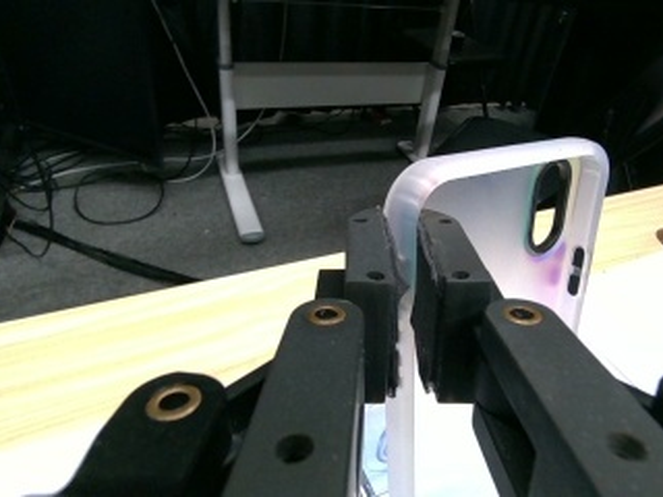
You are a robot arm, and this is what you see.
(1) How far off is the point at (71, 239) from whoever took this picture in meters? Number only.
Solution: 1.30
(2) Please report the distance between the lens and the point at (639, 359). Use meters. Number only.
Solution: 0.25
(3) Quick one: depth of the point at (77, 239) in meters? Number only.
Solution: 1.31
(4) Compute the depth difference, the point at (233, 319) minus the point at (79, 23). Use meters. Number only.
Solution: -0.98
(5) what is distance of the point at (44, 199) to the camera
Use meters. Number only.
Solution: 1.44
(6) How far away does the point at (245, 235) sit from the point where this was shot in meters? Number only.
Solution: 1.33
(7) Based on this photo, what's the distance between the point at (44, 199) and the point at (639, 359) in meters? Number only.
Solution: 1.60
